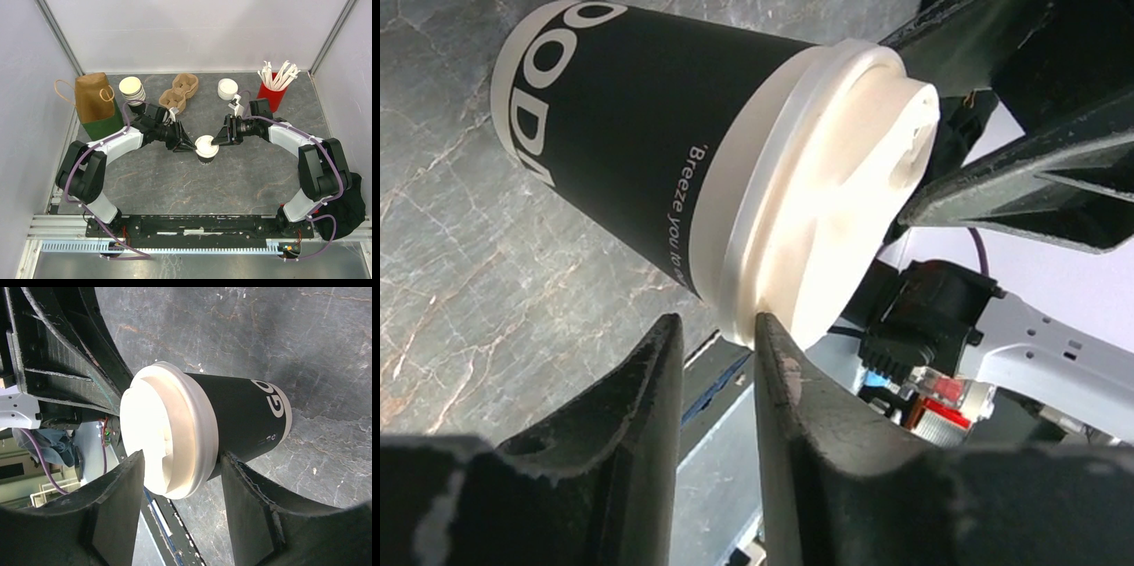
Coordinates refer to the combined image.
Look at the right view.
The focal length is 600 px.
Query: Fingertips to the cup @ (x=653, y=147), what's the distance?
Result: 1.8 inches.
